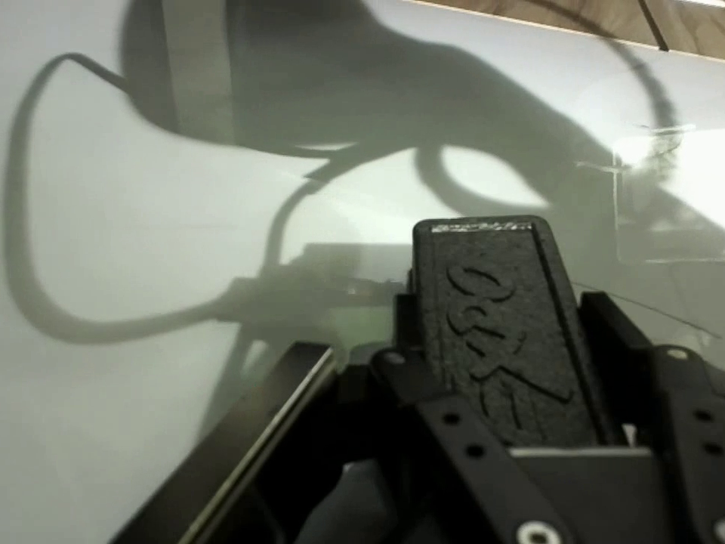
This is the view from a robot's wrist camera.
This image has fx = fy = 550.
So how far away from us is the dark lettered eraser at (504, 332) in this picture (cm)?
It's roughly 15.1 cm from the lens.
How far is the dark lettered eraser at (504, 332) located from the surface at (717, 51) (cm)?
They're about 61.8 cm apart.
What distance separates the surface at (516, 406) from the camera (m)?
Approximately 0.134 m.
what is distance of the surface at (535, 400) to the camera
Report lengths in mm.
That's 135 mm.
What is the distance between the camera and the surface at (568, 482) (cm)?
8.7 cm from the camera.
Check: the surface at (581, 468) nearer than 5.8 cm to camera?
no
